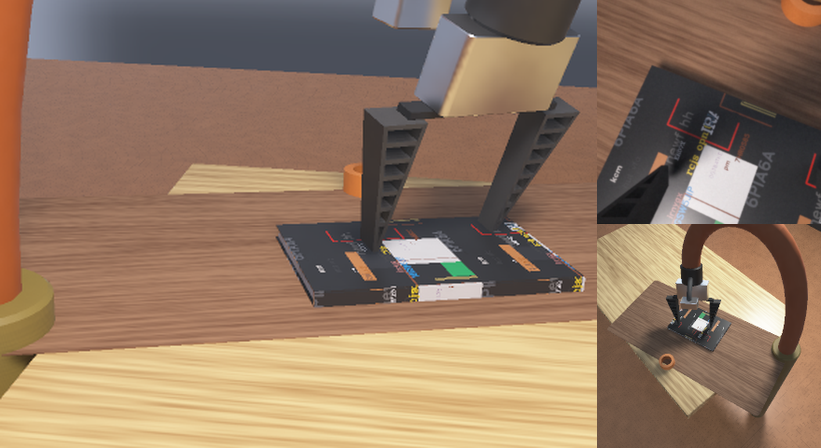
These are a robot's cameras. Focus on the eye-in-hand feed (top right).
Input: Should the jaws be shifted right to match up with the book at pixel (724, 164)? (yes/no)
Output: No.
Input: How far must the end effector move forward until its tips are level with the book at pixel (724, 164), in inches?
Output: Approx. 0.3 inches.
